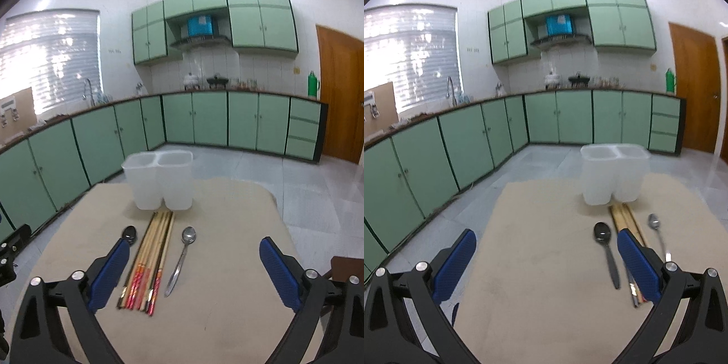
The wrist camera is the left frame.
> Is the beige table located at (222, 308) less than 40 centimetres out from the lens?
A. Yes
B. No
A.
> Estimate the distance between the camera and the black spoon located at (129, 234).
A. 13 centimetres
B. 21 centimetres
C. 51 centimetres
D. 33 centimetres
D.
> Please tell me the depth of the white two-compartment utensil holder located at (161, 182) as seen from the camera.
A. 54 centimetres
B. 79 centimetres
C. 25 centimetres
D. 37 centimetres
D.
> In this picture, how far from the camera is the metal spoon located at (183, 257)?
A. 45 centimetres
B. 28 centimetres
B.
